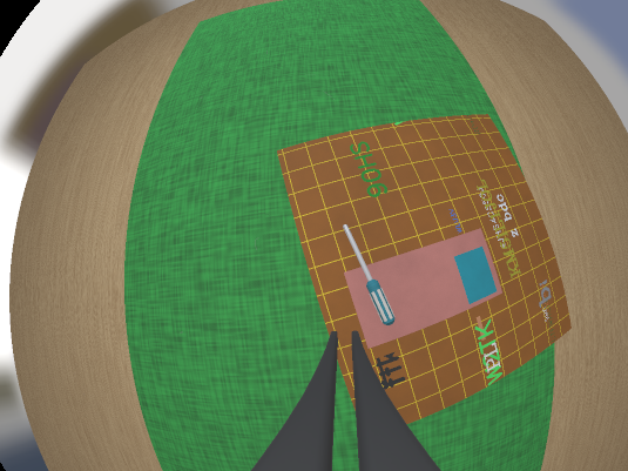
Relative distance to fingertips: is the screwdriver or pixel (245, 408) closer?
screwdriver
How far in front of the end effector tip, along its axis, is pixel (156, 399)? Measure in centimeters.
5.4
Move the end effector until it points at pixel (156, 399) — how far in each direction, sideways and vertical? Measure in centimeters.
left by 21.4, down by 13.1
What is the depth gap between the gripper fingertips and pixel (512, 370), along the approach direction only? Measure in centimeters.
7.4
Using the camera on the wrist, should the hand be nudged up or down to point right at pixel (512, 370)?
down
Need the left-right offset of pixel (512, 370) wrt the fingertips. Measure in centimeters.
right by 18.2
